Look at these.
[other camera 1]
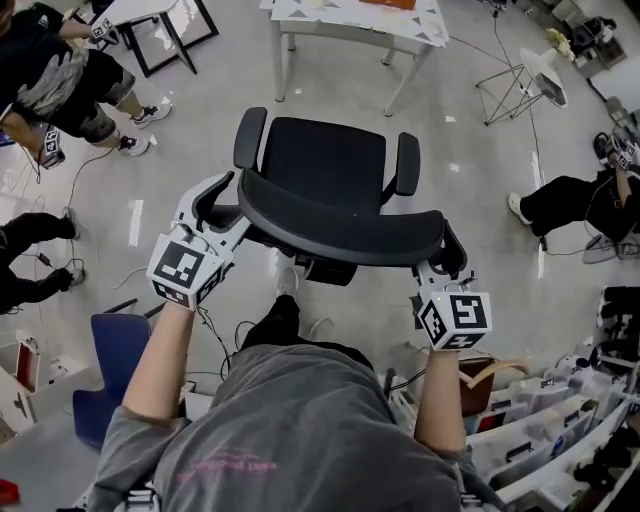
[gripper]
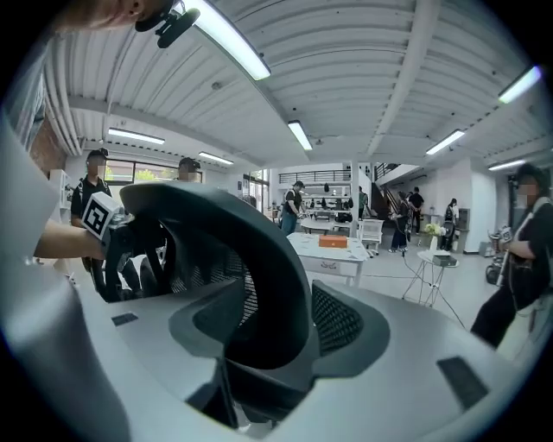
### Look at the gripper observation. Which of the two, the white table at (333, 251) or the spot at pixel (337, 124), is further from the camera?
As for the white table at (333, 251) and the spot at pixel (337, 124), the farther away is the spot at pixel (337, 124).

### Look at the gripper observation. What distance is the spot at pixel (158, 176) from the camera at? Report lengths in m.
Relative to the camera, the spot at pixel (158, 176) sits at a depth of 3.39 m.

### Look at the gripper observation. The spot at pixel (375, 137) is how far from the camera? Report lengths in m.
The depth of the spot at pixel (375, 137) is 2.37 m.

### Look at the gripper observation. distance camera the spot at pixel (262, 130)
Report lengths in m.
Judging by eye, the spot at pixel (262, 130) is 2.69 m from the camera.

